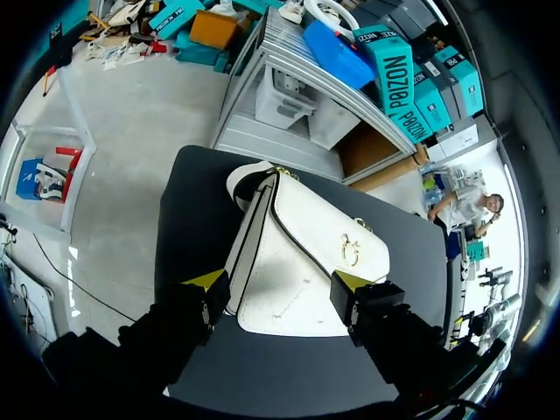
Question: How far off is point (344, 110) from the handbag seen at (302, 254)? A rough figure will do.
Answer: 116 centimetres

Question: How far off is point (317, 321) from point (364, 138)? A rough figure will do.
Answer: 142 centimetres

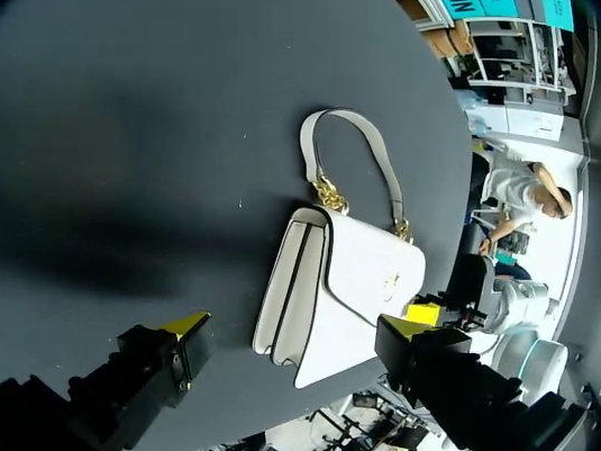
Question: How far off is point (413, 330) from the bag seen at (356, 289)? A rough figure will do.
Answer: 9 centimetres

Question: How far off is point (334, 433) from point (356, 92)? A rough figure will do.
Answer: 340 centimetres

